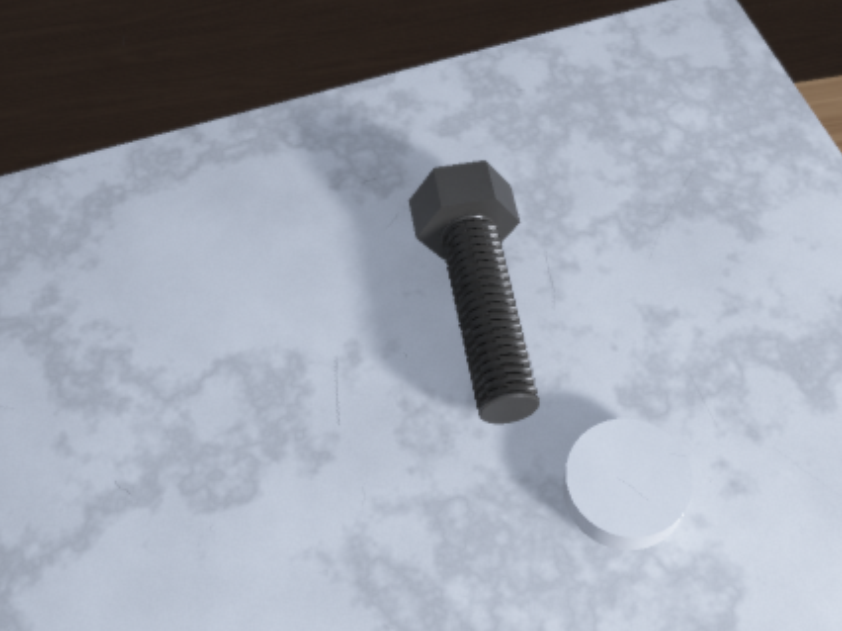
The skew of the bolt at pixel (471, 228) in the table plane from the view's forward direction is 6 deg.
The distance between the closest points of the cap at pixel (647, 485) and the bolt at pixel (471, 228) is 0.6 in.
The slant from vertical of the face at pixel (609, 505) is 90 deg.
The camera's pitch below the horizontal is 59 deg.
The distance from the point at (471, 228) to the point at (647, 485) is 4.0 in.
